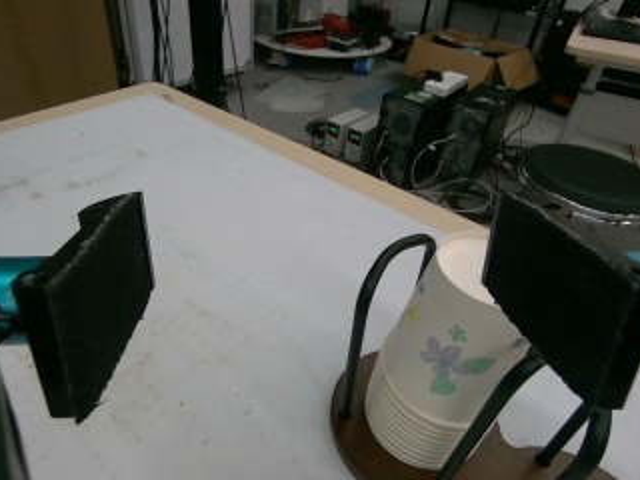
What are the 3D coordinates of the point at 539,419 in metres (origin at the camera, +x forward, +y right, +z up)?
(0.306, 0.147, -0.121)

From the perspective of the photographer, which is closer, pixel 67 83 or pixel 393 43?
pixel 67 83

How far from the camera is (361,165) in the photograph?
1922 mm

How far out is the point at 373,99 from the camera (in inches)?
104.08

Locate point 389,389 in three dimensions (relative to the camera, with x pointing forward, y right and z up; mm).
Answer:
(242, 37, -82)

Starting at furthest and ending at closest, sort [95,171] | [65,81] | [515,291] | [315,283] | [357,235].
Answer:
1. [65,81]
2. [95,171]
3. [357,235]
4. [315,283]
5. [515,291]

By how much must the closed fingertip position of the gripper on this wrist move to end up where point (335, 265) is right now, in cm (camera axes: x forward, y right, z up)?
(29.5, 1.4, -1.7)

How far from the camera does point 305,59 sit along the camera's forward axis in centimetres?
309.8

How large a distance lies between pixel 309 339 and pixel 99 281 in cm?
27.0

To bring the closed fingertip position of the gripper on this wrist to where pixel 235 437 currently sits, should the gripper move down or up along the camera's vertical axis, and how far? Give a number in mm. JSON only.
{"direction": "down", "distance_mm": 118}

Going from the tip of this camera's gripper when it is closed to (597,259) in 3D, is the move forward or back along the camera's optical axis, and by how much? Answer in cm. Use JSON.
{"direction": "back", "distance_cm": 3.6}

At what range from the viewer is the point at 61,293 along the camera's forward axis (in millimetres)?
66

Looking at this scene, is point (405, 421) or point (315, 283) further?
point (315, 283)

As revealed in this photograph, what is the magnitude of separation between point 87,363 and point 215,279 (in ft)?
1.010

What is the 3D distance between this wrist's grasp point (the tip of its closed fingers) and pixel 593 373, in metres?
0.061

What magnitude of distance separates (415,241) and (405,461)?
0.129m

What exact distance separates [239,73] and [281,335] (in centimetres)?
262.4

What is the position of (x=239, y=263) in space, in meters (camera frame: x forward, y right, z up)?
(0.396, -0.075, -0.021)

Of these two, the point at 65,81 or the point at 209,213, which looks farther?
the point at 65,81

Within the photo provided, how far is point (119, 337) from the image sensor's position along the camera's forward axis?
8.6 cm

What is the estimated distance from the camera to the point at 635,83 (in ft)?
5.169

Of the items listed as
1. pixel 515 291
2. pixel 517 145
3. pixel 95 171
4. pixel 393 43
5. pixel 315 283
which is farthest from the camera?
pixel 393 43

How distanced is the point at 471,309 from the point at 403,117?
5.029 feet

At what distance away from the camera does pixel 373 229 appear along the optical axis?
1.498 feet

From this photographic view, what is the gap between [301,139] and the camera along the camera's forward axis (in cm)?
213.3

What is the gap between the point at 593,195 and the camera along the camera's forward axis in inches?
39.36

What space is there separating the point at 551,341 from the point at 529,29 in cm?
348.9
